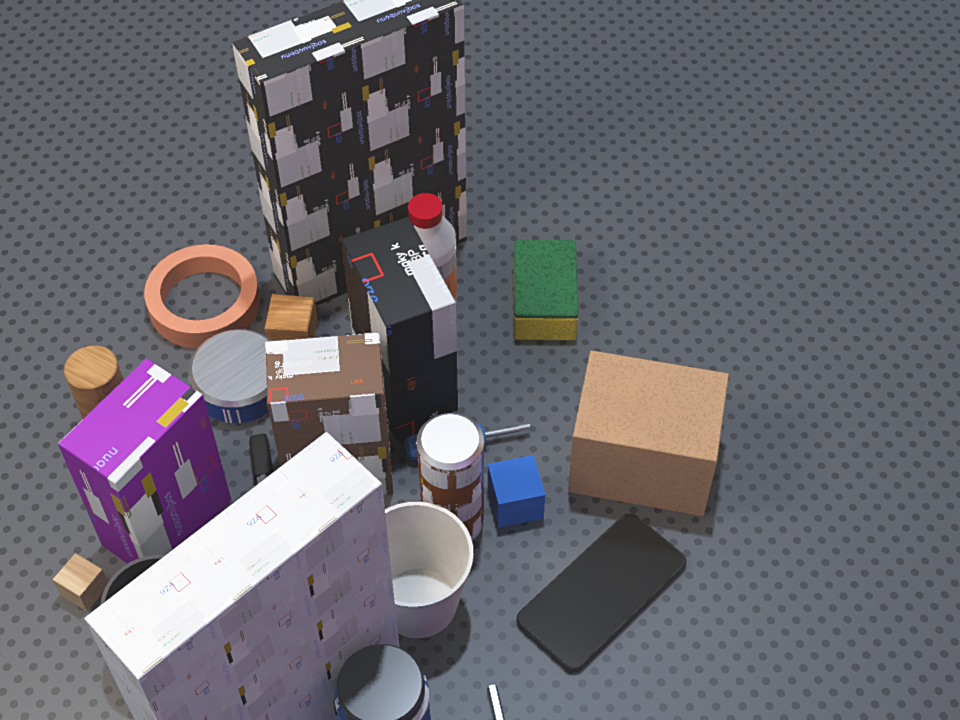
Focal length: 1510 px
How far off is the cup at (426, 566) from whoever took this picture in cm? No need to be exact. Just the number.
126
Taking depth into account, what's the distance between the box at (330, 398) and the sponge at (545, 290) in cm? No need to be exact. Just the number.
29
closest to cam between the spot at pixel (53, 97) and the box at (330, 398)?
box at (330, 398)
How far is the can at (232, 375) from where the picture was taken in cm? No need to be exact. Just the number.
134
